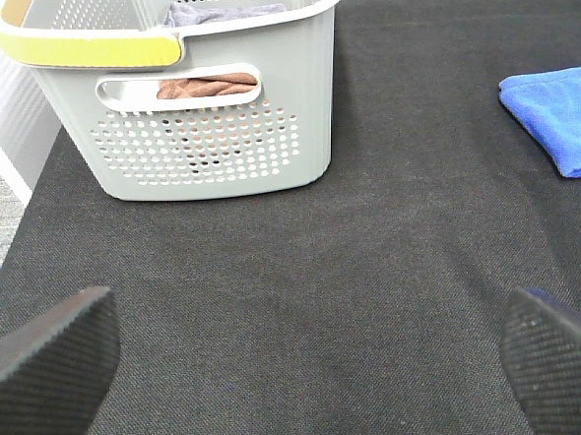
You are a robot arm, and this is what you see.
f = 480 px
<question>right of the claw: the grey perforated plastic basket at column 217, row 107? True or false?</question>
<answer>false</answer>
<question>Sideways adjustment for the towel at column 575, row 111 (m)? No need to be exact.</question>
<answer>0.25 metres right</answer>
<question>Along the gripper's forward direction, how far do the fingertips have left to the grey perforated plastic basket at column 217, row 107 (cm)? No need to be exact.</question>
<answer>25 centimetres</answer>
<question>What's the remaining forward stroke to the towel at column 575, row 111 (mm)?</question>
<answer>358 millimetres</answer>
